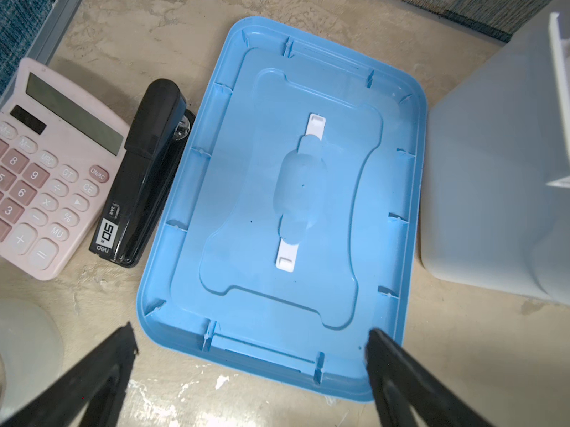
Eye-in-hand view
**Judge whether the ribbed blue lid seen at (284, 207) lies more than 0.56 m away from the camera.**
no

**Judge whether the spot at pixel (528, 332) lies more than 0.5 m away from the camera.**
no

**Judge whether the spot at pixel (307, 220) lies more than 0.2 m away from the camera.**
yes

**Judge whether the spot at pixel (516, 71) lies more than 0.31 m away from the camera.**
no

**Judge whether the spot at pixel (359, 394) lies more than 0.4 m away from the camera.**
no

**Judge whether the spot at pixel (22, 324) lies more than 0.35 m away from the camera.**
no

